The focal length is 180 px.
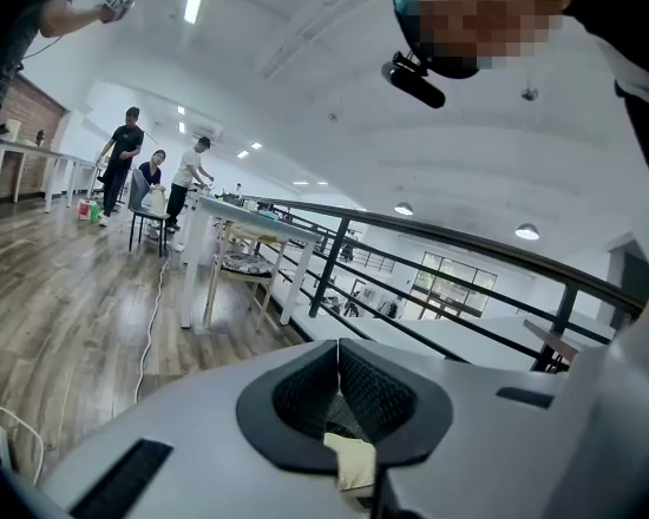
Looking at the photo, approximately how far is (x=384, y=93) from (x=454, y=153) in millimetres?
2054

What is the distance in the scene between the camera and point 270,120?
9.592 feet

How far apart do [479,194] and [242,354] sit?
19.355 ft

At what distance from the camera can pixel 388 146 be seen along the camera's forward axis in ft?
12.679

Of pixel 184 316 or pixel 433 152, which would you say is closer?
pixel 184 316

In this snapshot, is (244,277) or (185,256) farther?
(185,256)

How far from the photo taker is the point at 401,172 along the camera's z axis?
468.4 centimetres

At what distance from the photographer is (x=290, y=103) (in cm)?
293.5

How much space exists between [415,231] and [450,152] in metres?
3.848

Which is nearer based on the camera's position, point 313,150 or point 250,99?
point 250,99

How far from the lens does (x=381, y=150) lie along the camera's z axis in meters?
4.113

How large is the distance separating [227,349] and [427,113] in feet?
14.026

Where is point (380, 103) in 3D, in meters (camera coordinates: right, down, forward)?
(1.021, -2.990, 2.607)

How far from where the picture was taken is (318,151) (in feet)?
12.432

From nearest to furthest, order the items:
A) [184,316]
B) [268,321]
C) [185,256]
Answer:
[184,316], [268,321], [185,256]

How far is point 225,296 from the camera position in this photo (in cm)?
143.2

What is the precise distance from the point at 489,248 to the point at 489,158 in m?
3.888

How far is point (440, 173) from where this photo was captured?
12.699ft

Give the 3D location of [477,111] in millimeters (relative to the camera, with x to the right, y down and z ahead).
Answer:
(2459, -2437, 1757)

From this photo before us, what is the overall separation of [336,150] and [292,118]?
1.365 metres

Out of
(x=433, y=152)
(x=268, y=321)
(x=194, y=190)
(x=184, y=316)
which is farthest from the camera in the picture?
(x=433, y=152)

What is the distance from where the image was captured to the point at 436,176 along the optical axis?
13.319 feet

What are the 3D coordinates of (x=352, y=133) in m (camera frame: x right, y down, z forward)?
(0.663, -3.192, 3.893)
